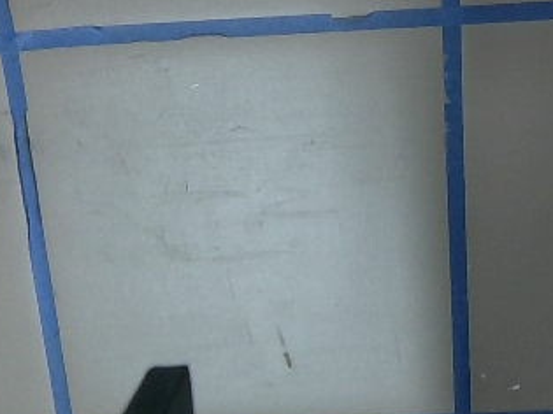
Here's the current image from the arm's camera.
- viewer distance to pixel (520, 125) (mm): 434
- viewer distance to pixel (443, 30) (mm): 427
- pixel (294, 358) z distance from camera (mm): 488
